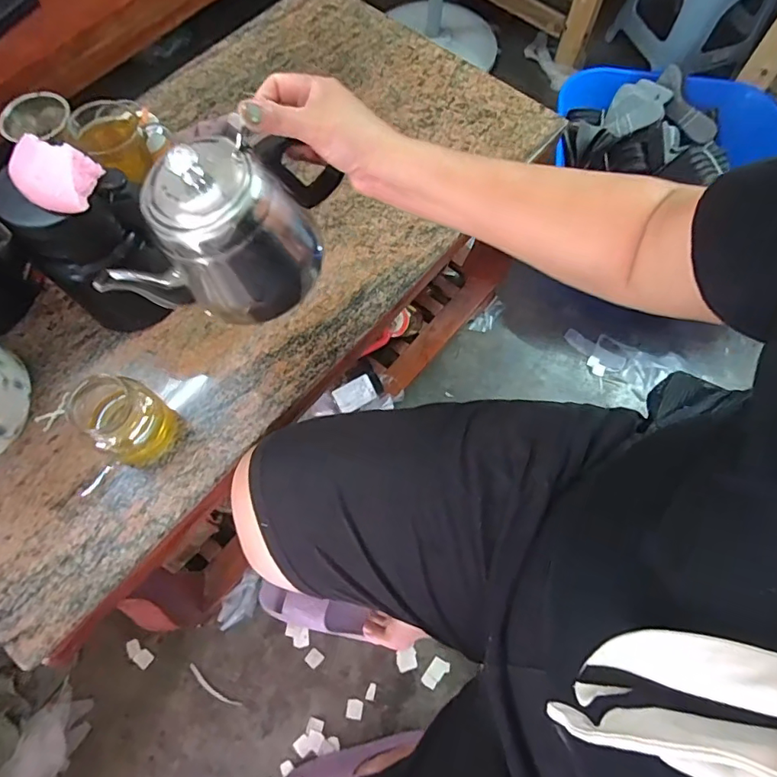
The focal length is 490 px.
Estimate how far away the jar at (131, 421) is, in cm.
48.4
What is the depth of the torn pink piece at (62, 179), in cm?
41.0
